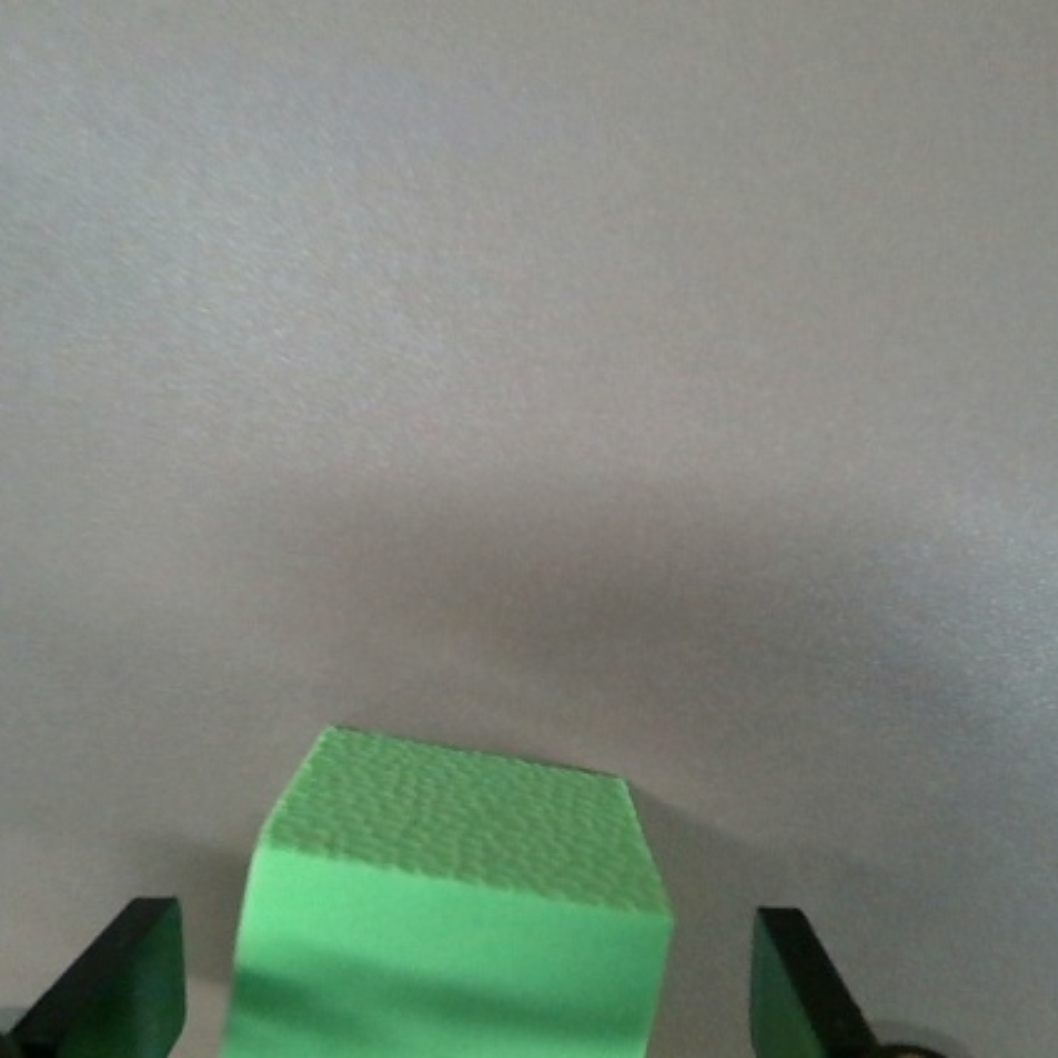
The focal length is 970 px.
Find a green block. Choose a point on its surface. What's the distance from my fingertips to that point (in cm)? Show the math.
Where the fingertips would meet: at (468, 955), depth ≈ 16.4 cm
Green block: at (457, 922), depth ≈ 13.5 cm
Forward = object depth − fingertip depth = 13.5 − 16.4 = -2.9 cm
Right of the fingertips ≈ 0.0 cm
Down from the fingertips ≈ -1.6 cm
Straight-line distance = √(forward² + right² + down²) = √((-2.9)² + 0.0² + (-1.6)²) = 3.3 cm
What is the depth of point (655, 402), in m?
0.184
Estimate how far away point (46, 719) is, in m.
0.190
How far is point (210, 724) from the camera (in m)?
0.191
